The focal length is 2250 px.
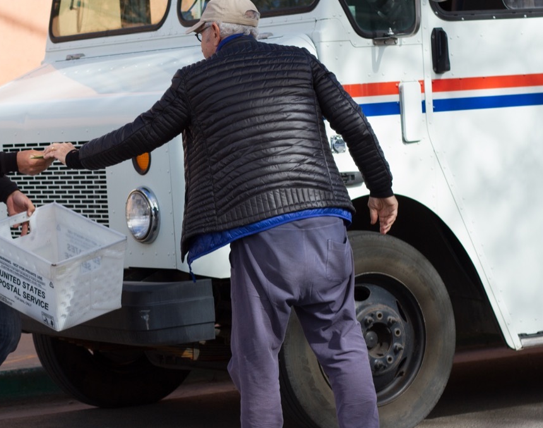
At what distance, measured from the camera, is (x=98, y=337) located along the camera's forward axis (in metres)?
9.17

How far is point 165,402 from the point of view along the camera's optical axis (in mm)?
12331

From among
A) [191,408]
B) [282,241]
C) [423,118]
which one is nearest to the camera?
[282,241]

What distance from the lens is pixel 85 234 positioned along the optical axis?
28.8 ft

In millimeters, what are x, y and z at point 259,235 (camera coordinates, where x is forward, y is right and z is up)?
(8010, -44, -76)

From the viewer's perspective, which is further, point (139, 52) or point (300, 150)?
point (139, 52)

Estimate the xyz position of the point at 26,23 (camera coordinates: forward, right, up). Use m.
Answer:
(19.15, -2.09, 1.62)

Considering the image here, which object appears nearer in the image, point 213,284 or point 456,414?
point 213,284

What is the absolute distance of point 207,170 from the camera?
811 cm

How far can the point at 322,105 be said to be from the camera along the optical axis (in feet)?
26.9

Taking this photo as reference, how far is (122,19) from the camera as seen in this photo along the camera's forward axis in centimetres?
1096

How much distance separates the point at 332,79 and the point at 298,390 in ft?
5.51

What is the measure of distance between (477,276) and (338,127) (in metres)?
2.08

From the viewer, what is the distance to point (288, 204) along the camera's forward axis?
7.97 metres

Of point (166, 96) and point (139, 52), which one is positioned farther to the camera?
point (139, 52)

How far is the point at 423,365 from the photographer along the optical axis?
10.0 metres

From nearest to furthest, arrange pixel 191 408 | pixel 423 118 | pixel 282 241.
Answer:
pixel 282 241 → pixel 423 118 → pixel 191 408

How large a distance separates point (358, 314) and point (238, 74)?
1890mm

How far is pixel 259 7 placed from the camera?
989 cm

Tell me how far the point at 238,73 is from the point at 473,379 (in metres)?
5.32

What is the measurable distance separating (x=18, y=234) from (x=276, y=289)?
221cm

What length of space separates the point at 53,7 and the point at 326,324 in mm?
3935

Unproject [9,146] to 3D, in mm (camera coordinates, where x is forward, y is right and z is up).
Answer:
(9931, -1158, 298)
